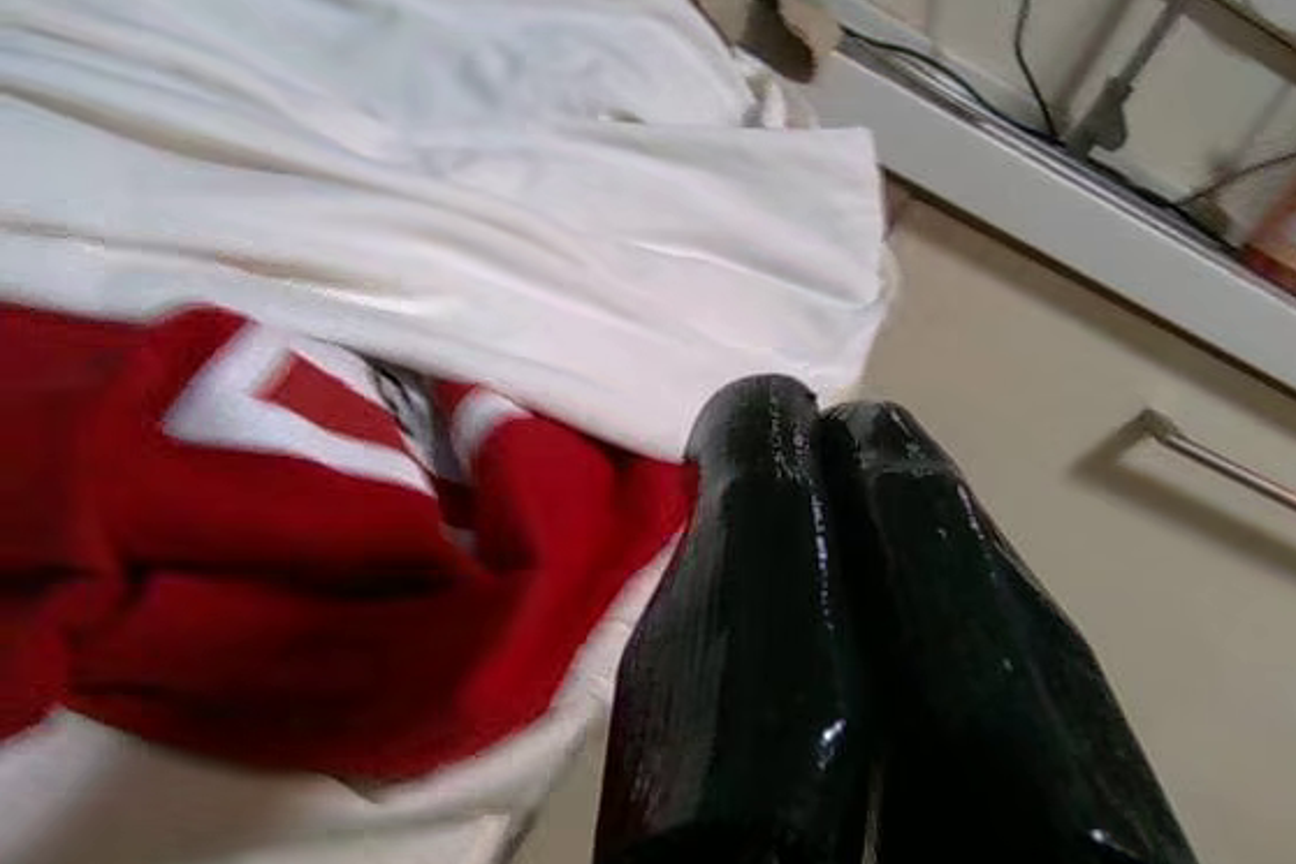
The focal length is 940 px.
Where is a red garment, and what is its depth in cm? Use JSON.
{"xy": [249, 570], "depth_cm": 13.0}
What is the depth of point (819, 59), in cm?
39.4
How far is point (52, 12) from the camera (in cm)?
18.4
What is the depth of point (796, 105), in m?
0.374
